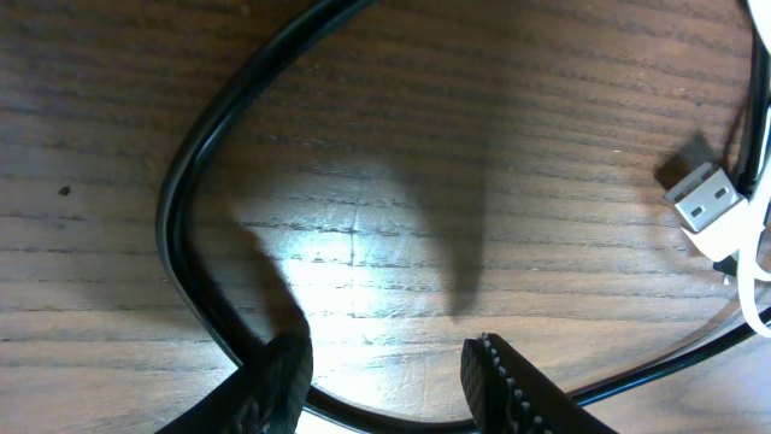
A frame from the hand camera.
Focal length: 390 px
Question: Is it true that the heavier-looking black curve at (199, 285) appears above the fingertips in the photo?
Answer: Yes.

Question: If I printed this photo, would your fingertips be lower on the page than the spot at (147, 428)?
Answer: No.

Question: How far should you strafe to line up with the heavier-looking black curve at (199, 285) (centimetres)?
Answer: Left 4 centimetres.

